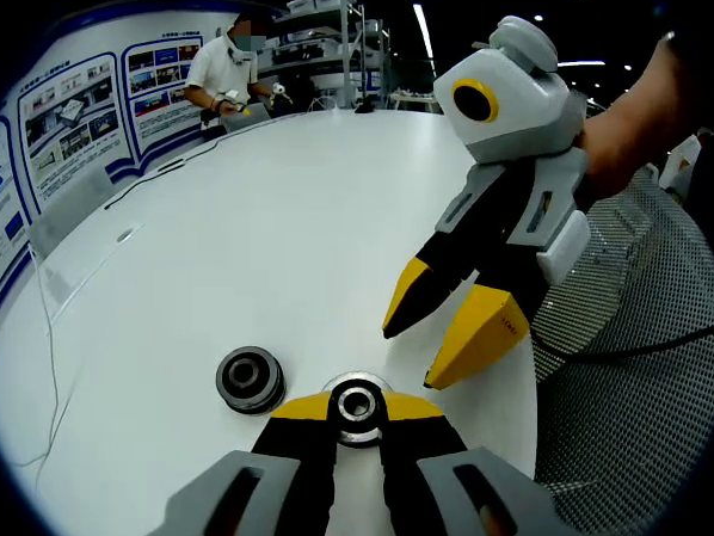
Operator: In this picture, how far from the camera is the surface at (198, 210)? No need to be exact. Reply in plain English.
Robot: The surface at (198, 210) sits 353 millimeters from the camera.
Operator: Distance of the surface at (320, 299) from the lens? No need to be exact. Reply in plain English.
Robot: The camera is separated from the surface at (320, 299) by 201 millimeters.
Operator: Which is further into the scene, the surface at (364, 384) or the surface at (363, 93)? Reply in plain English.
Robot: Of the surface at (364, 384) and the surface at (363, 93), the more distant from the viewpoint is the surface at (363, 93).
Operator: Report the depth value at the surface at (515, 238). No need to be exact. Reply in plain English.
Robot: From where the picture was taken, the surface at (515, 238) is about 92 millimeters away.
Operator: How far is the surface at (345, 75) from me, looking through this camera? No need to be exact. Reply in plain English.
Robot: The distance between the lens and the surface at (345, 75) is 1750 millimeters.
Operator: How far from the surface at (364, 384) is the surface at (183, 124)? No need to be exact. Reply in plain English.
Robot: Straight-line distance, the surface at (183, 124) to the surface at (364, 384): 2732 millimeters.
Operator: Are the camera and the surface at (183, 124) more than 3000 millimeters apart?
Robot: no
Operator: Next, the distance between the surface at (345, 75) and the surface at (198, 210). No need to be exact. Reply in plain English.
Robot: The vector from the surface at (345, 75) to the surface at (198, 210) has a length of 2123 millimeters.
